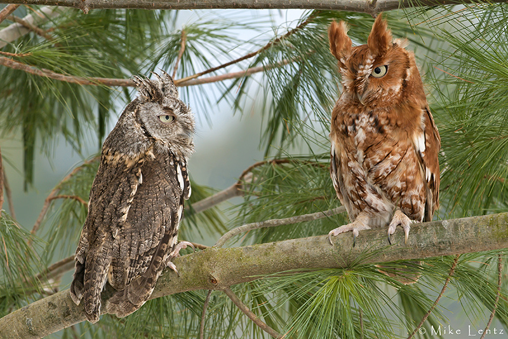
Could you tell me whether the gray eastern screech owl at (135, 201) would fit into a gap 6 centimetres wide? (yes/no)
No
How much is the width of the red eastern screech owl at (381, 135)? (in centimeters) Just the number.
8.6
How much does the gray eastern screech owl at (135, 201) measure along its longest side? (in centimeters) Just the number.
20.7
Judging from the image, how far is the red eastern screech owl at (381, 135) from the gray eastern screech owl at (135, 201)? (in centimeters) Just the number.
20.7
